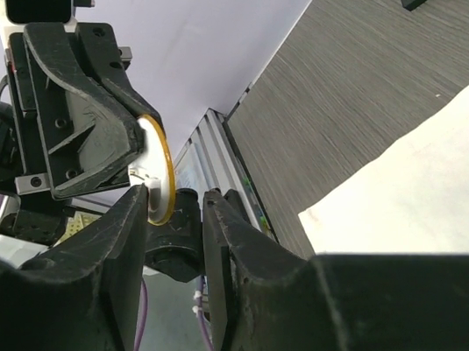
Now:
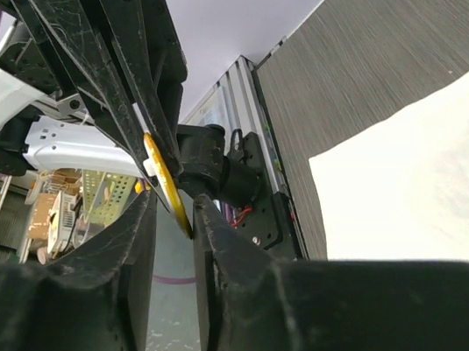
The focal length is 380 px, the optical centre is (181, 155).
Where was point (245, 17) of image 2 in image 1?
[206, 69]
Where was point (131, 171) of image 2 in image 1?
hidden
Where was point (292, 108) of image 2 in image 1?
[270, 158]
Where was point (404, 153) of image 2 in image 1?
[407, 195]
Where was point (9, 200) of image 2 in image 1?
out of view
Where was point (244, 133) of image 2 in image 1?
[223, 191]
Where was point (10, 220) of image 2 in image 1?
hidden
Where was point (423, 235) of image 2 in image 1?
hidden
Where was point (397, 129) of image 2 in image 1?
[392, 167]
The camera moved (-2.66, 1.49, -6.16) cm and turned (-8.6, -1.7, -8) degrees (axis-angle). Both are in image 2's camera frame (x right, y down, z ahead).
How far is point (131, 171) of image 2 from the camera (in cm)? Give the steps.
Match in image 1: hidden, so can't triangulate
Estimated depth ≈ 50.2 cm
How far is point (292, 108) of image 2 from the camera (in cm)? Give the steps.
Match in image 1: (270, 158)
Lens distortion: small
Without the rotation = (270, 158) rotated by (8.6, 1.7, 8) degrees = (285, 114)
Disparity in x = 285 - 292 = -7 px, too small to triangulate
Estimated depth ≈ 55.7 cm
